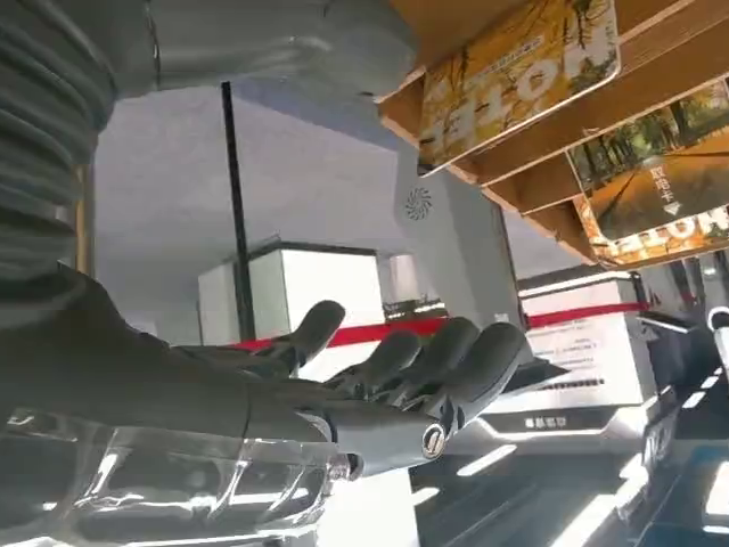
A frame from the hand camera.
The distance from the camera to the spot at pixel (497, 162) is 181 mm.
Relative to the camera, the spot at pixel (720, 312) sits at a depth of 1639 mm.
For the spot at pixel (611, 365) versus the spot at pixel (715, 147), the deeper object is the spot at pixel (611, 365).
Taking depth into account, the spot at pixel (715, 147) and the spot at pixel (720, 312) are 1901 mm apart.
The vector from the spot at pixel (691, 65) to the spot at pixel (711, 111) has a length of 21 mm.
